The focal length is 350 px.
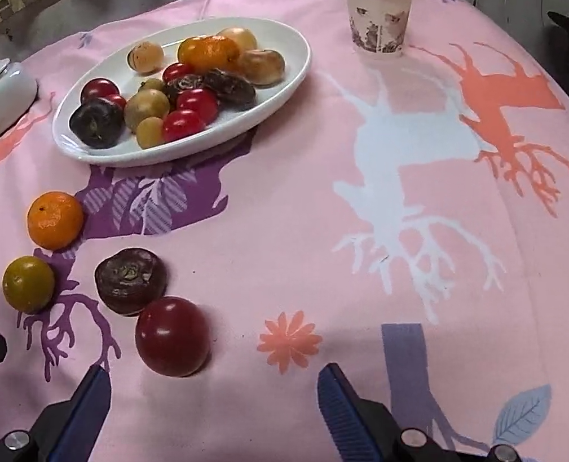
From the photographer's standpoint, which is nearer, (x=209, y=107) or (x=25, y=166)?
(x=209, y=107)

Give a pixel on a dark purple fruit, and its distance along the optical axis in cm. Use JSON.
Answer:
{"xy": [130, 281], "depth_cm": 17.9}

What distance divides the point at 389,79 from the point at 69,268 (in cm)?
31.4

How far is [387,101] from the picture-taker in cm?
27.4

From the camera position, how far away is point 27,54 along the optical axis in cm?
83.7

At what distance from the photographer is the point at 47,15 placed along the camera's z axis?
0.752m

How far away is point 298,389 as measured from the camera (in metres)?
0.160

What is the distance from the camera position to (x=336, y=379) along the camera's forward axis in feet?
0.344

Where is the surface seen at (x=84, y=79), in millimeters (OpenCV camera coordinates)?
(-214, -183, 321)

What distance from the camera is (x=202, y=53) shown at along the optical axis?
0.284 meters

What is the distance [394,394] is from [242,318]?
91 mm

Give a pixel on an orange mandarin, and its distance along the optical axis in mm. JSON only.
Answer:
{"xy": [55, 221], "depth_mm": 205}

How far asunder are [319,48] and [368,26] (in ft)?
0.220

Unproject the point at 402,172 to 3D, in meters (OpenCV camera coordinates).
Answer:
(0.083, -0.042, 0.230)

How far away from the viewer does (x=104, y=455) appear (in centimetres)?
14.0

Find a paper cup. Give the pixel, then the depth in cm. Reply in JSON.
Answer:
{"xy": [379, 16], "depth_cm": 27.3}

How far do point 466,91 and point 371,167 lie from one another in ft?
0.474

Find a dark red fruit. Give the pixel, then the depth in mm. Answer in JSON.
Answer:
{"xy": [173, 337], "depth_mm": 151}

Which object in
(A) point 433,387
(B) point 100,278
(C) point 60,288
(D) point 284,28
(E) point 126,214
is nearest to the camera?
(A) point 433,387

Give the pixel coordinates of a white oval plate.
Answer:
[279, 80]

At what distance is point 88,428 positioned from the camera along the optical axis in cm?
7.7

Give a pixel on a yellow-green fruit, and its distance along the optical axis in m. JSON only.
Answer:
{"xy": [29, 283], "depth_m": 0.178}

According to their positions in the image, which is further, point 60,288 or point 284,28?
point 284,28
